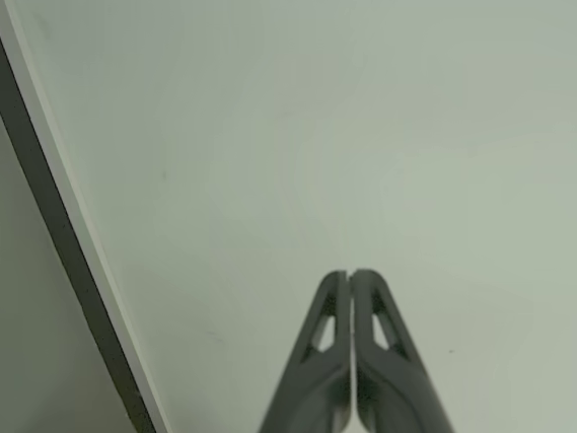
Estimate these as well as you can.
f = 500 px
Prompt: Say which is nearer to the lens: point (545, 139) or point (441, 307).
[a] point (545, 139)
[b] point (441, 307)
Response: a

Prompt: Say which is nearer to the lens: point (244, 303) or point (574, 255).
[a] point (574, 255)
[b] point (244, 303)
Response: a

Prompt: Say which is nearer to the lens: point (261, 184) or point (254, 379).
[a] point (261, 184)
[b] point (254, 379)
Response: a

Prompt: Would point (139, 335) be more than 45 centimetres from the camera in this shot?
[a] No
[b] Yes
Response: b

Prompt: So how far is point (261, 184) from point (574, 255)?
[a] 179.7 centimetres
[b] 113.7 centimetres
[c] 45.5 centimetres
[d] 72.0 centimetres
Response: c

